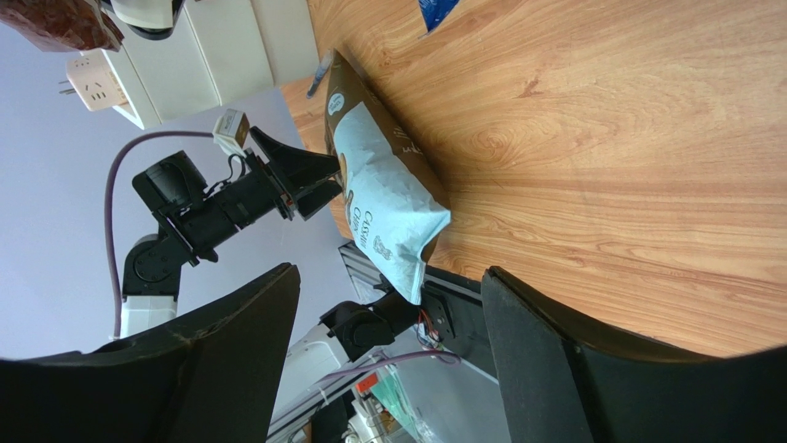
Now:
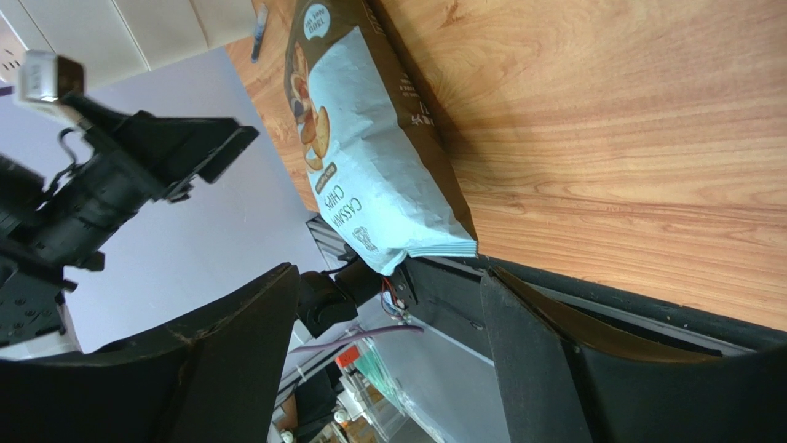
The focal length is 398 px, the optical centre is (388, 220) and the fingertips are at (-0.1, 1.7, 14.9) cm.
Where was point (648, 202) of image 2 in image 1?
[714, 272]
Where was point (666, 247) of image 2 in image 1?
[728, 313]
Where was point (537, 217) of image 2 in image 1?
[596, 272]
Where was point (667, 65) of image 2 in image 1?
[743, 160]
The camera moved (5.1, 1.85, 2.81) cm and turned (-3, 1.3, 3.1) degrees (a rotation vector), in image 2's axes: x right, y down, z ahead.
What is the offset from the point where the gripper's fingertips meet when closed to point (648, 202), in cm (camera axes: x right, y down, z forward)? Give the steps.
In image 1: (714, 272)
Lens distortion: small
Without the rotation = (714, 272) rotated by (3, -1.3, -3.1) degrees = (700, 233)
Disparity in x = 700 - 648 = 52 px
Pixels from centre = 700 - 388 = 312 px
Depth = (focal length * move right - pixels from centre * move ahead) / disparity = (398 * 5.1 - 312 * 2.81) / 52 = (2029.8 - 876.72) / 52 = 1153.08 / 52 = 22.2 cm
Right of the camera ≈ 14.7 cm
Down from the camera ≈ -1.0 cm
Offset = (right, down, depth) - fingertips = (14.7, -1.0, 22.2) - (-0.1, 1.7, 14.9) = (14.8, -2.7, 7.3) cm
Between the fingers? no
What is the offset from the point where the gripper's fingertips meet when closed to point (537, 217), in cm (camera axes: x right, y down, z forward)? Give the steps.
In image 1: (596, 272)
Lens distortion: small
Without the rotation = (596, 272) rotated by (3, -1.3, -3.1) degrees = (586, 240)
Disparity in x = 586 - 537 = 49 px
Pixels from centre = 586 - 388 = 198 px
Depth = (focal length * move right - pixels from centre * move ahead) / disparity = (398 * 5.1 - 198 * 2.81) / 49 = (2029.8 - 556.38) / 49 = 1473.42 / 49 = 30.1 cm
Right of the camera = (x - centre x) * depth / focal length = (537 - 388) * 30.1 / 398 = 11.3 cm
Down from the camera = (y - centre y) * depth / focal length = (217 - 220) * 30.1 / 398 = -0.2 cm
Offset = (right, down, depth) - fingertips = (11.3, -0.2, 30.1) - (-0.1, 1.7, 14.9) = (11.4, -1.9, 15.2) cm
Between the fingers? no
